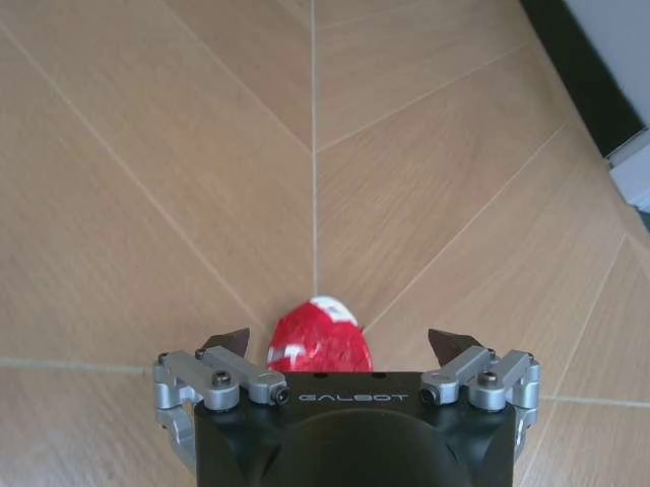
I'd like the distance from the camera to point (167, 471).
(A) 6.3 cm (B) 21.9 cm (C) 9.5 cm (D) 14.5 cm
B
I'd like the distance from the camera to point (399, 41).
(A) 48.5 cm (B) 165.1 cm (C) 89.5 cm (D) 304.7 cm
A
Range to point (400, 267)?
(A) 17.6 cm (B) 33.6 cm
B
